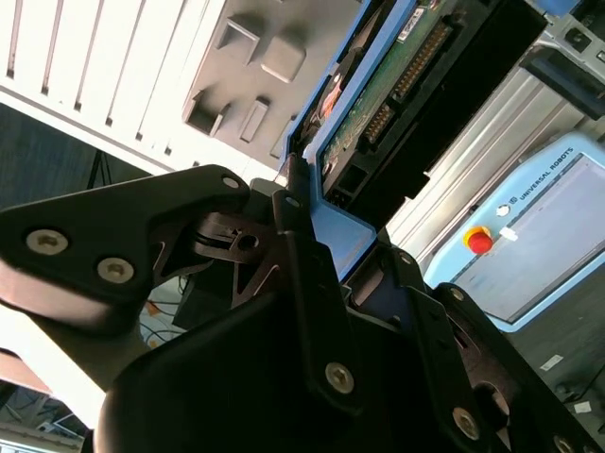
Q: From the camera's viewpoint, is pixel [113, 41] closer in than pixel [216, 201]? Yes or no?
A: no
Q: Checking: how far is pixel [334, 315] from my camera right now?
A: 8.0 cm
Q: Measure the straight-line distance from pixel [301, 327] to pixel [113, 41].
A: 46.9 cm
